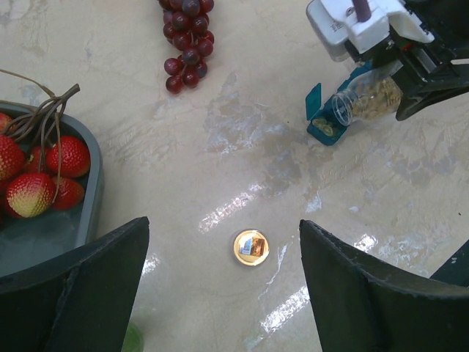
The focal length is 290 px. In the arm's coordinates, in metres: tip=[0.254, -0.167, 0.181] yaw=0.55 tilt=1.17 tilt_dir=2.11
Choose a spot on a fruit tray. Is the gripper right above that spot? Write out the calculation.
Fruit tray: at (31, 241)
Where the gripper would land: (225, 252)
Gap right in the picture ≈ -0.203 m
Gap up in the picture ≈ 0.009 m
Picture right, in the arm's axes = (cos(yaw), sin(yaw)) = (cos(0.55), sin(0.55)) = (0.853, 0.523)
Picture up, in the arm's axes = (-sin(yaw), cos(yaw)) = (-0.523, 0.853)
Move = gap right · picture right + gap up · picture up = -0.203 · (0.853, 0.523) + 0.009 · (-0.523, 0.853) = (-0.178, -0.098) m
Goal = tip + move = (0.254, -0.167) + (-0.178, -0.098) = (0.076, -0.265) m
Length of the move = √((-0.178)² + (-0.098)²) = 0.203 m
Lined up (within 0.02 m)? 0.203 ≥ 0.02, so no
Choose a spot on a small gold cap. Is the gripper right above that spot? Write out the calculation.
Small gold cap: at (251, 245)
Where the gripper would land: (225, 252)
Gap right in the picture ≈ 0.027 m
Gap up in the picture ≈ 0.006 m
Picture right, in the arm's axes = (cos(yaw), sin(yaw)) = (cos(0.55), sin(0.55)) = (0.853, 0.523)
Picture up, in the arm's axes = (-sin(yaw), cos(yaw)) = (-0.523, 0.853)
Move = gap right · picture right + gap up · picture up = 0.027 · (0.853, 0.523) + 0.006 · (-0.523, 0.853) = (0.020, 0.019) m
Goal = tip + move = (0.254, -0.167) + (0.020, 0.019) = (0.274, -0.148) m
Length of the move = √(0.020² + 0.019²) = 0.028 m
Lined up (within 0.02 m)? 0.028 ≥ 0.02, so no
